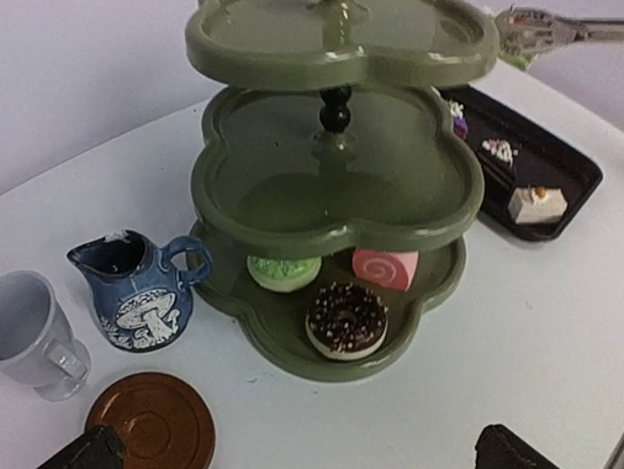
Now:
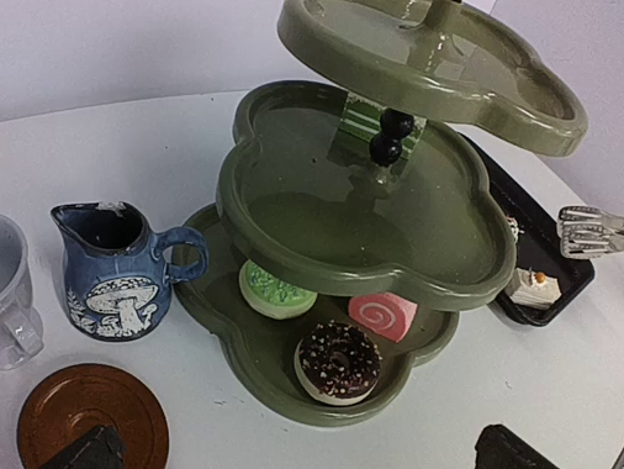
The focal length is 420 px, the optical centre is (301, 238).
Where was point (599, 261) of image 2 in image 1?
[608, 159]
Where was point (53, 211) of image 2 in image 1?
[69, 255]
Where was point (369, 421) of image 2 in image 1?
[391, 367]
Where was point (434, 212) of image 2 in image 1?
[397, 161]
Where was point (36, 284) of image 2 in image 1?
[72, 319]
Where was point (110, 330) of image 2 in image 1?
[144, 341]
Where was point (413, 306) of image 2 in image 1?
[413, 254]
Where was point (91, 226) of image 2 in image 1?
[105, 258]
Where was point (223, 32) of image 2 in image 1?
hidden
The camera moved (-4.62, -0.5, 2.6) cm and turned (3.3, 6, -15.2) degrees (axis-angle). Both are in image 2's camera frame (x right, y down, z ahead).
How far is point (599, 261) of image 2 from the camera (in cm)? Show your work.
Same point in image 1: (608, 159)
Lens distortion: too large to triangulate
Estimated depth ≈ 58.4 cm
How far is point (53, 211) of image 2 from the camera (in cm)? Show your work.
Same point in image 1: (69, 255)
Lens distortion: too large to triangulate
Estimated depth ≈ 26.2 cm
